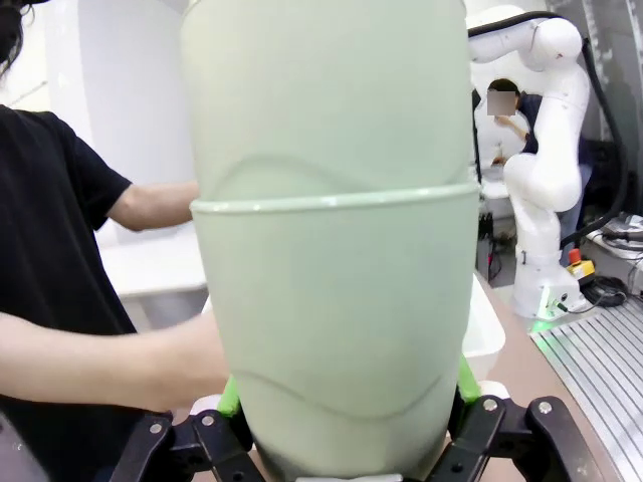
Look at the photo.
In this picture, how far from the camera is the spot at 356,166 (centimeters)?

6.5 centimeters.

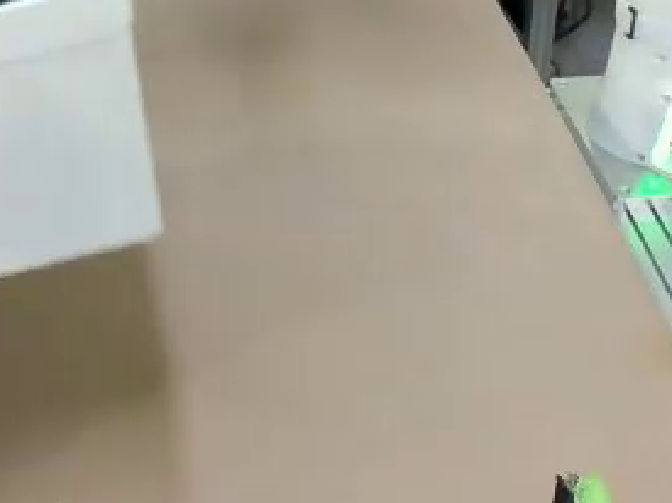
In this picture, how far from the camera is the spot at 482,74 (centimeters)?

84.9 centimeters.

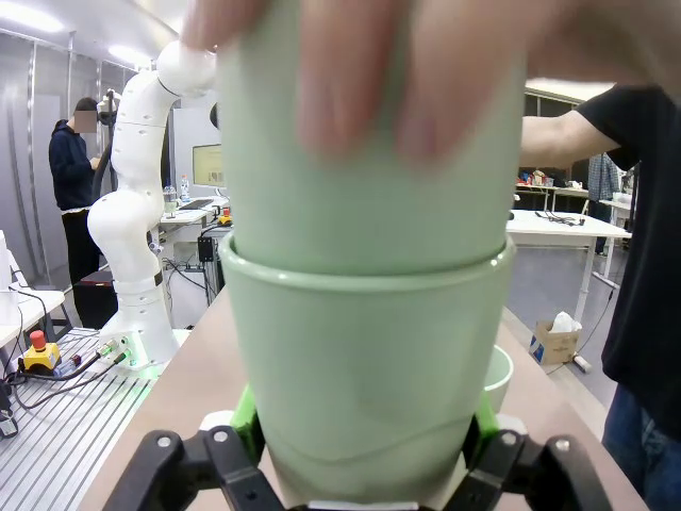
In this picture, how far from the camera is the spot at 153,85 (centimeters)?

62.3 centimeters.

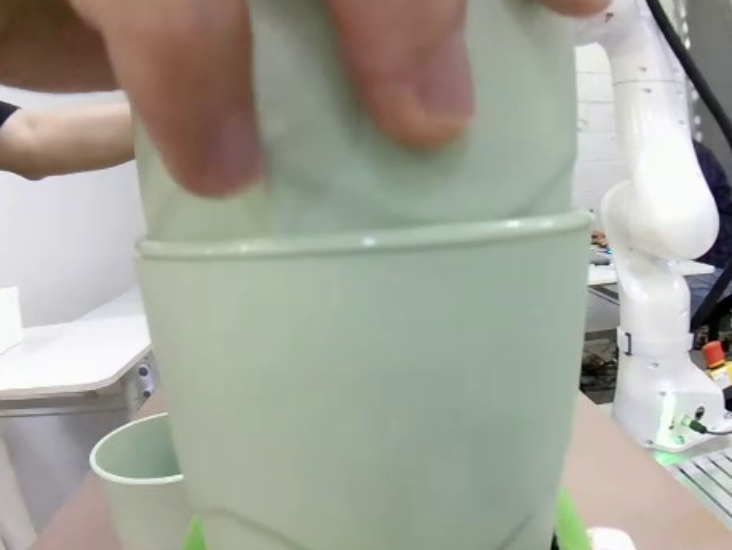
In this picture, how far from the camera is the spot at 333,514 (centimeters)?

7.9 centimeters.

